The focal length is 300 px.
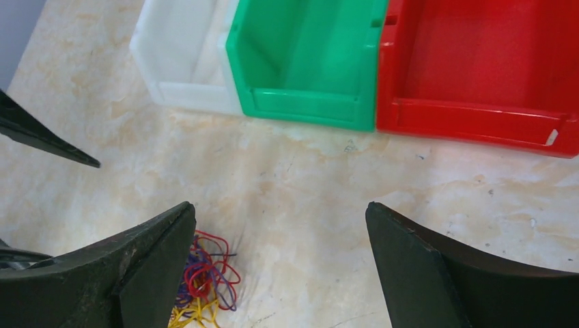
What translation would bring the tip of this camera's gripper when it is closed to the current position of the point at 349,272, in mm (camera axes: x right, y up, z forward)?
(52, -66, 89)

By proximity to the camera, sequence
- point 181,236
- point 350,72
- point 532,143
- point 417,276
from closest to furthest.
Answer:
point 417,276 < point 181,236 < point 532,143 < point 350,72

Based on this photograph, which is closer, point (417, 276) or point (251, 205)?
point (417, 276)

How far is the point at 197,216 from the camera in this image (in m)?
0.310

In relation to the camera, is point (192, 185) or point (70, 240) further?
point (70, 240)

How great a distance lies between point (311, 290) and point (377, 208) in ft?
0.475

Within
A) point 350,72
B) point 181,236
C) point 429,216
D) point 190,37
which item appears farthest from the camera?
point 190,37

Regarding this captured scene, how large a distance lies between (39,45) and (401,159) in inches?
25.72

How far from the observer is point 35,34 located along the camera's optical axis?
21.47 inches

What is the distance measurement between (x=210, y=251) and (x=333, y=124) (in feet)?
0.571

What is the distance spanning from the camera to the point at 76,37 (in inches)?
19.06

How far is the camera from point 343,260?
0.794 ft

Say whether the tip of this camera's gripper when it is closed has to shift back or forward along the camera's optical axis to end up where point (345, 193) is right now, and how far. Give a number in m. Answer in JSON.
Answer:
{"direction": "forward", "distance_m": 0.104}

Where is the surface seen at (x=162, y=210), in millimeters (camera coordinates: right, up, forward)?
(-143, -49, 331)

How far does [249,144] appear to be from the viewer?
303 mm

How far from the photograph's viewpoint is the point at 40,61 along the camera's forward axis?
1.689 ft

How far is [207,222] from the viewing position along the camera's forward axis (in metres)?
0.304

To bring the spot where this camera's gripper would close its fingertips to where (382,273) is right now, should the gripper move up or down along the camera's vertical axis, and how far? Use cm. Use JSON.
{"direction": "down", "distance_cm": 2.5}

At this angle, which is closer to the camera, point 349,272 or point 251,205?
point 349,272

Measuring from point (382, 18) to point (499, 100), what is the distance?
4.43 inches

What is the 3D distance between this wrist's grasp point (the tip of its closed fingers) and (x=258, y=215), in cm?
13.8

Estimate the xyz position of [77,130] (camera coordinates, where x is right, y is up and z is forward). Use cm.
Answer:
(-31.2, 5.3, 42.9)

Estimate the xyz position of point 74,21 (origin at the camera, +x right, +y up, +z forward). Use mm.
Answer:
(-368, 247, 498)

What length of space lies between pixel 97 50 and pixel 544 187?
57.0cm

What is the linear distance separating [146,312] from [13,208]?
1.716 feet

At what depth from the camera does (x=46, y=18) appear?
1.768 feet

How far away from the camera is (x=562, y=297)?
0.048 meters
